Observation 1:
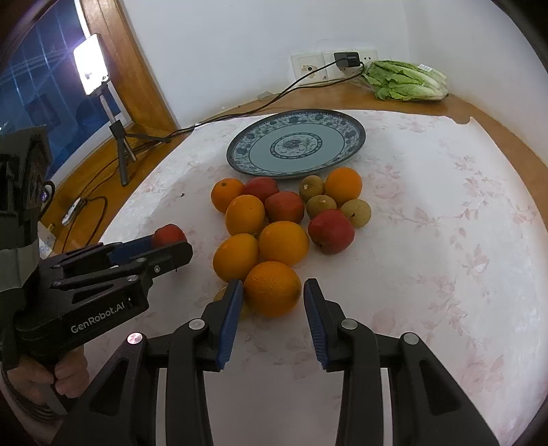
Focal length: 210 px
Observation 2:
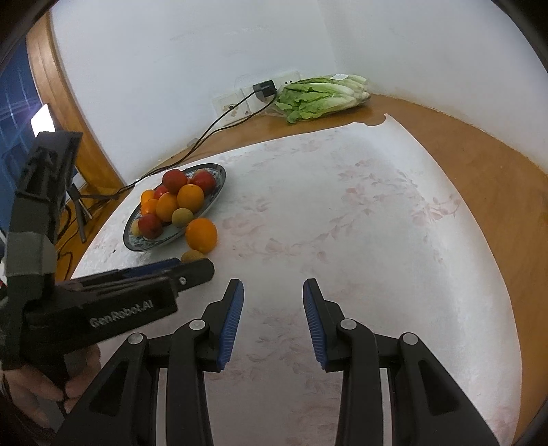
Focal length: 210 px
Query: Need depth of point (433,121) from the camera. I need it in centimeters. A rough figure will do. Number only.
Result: 28
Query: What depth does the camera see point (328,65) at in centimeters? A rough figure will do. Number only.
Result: 51
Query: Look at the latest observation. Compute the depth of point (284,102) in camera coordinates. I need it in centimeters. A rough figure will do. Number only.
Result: 41
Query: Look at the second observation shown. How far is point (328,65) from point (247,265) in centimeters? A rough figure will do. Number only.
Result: 68
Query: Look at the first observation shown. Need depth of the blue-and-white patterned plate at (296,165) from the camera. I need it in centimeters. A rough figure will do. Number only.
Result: 23
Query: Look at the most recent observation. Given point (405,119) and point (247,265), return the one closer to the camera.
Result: point (247,265)
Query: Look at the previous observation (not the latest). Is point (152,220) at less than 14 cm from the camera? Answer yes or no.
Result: no
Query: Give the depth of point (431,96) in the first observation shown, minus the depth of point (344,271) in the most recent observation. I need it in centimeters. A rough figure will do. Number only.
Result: 12
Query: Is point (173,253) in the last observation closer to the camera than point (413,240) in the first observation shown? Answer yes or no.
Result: no
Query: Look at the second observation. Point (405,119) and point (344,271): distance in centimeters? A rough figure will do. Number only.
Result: 35
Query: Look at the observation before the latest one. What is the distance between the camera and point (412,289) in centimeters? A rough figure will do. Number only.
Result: 12
